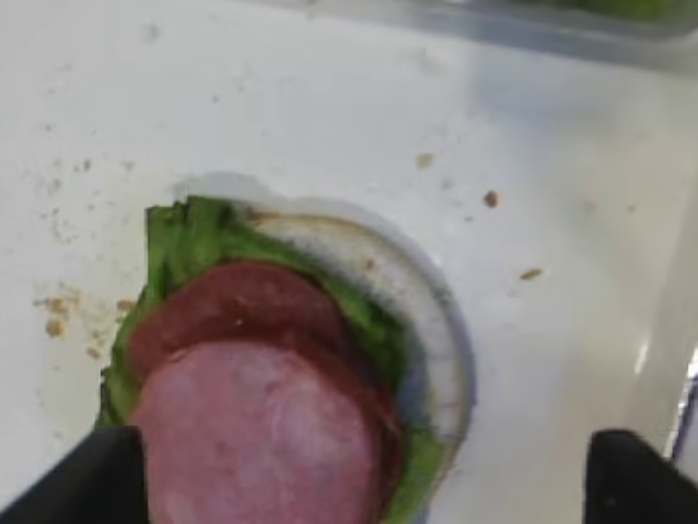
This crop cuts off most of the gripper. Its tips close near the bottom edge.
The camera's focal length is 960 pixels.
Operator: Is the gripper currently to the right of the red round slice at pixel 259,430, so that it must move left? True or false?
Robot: True
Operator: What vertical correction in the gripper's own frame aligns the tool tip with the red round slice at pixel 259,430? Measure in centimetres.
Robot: Down 4.9 centimetres
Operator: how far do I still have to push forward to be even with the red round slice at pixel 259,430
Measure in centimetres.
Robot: 9.2 centimetres
